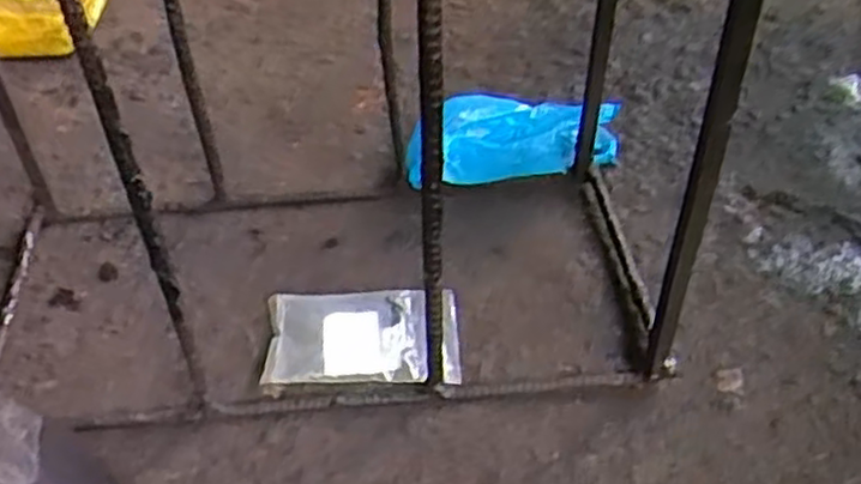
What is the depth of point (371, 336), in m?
0.715
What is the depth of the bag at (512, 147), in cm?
87.2
